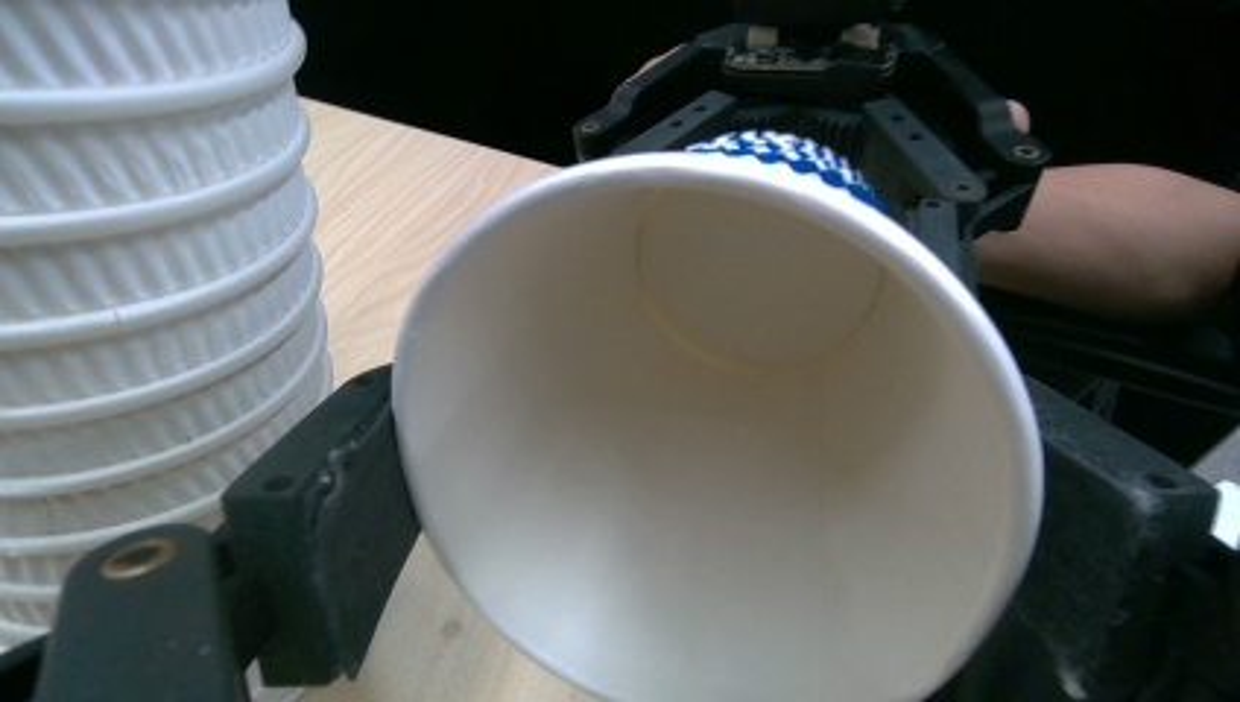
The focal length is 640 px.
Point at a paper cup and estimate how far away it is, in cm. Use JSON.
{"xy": [717, 431], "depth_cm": 11.0}
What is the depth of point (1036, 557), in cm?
6.6
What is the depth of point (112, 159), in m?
0.081
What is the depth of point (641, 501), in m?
0.099
